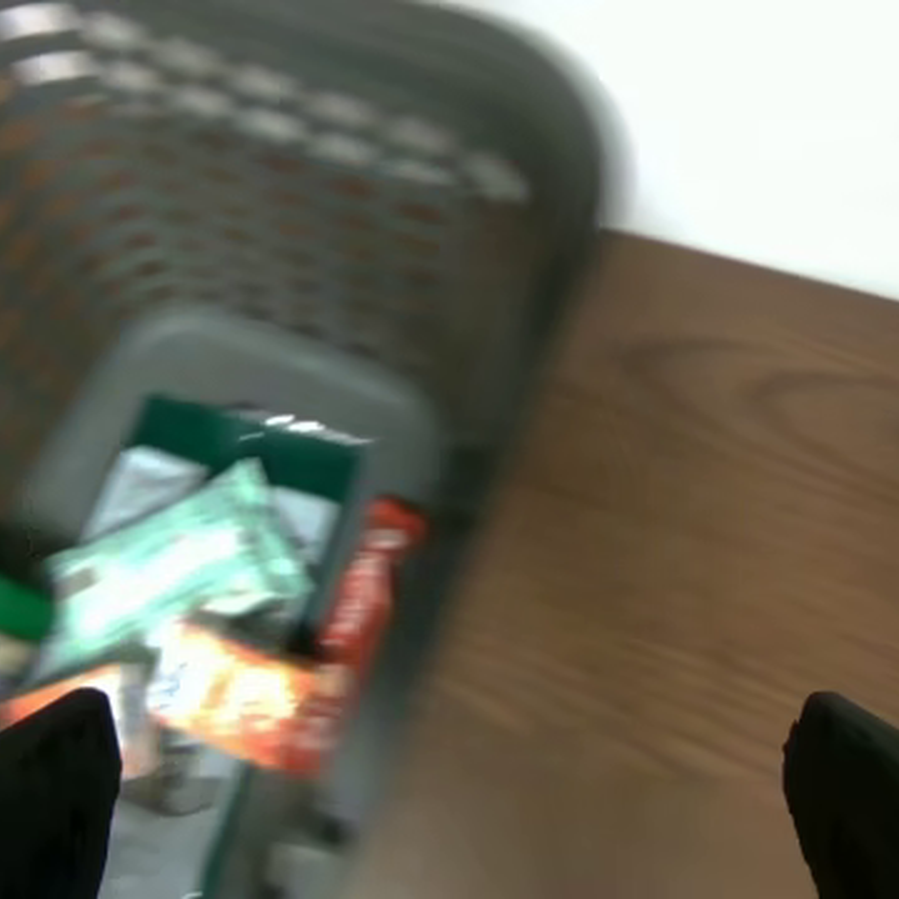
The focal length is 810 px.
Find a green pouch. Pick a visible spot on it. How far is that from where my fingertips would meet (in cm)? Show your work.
Where the fingertips would meet: pixel (438, 738), depth: about 9.5 cm
Green pouch: pixel (178, 568), depth: about 43.7 cm
Ahead = object depth - fingertip depth = 43.7 - 9.5 = 34.2 cm
Right of the fingertips: about -14.3 cm
Down from the fingertips: about 2.9 cm
Straight-line distance = sqrt(ahead^2 + right^2 + down^2) = sqrt(34.2^2 + (-14.3)^2 + 2.9^2) = 37.2 cm
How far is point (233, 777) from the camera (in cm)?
42.1
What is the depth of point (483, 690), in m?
0.48
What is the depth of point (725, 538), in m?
0.51
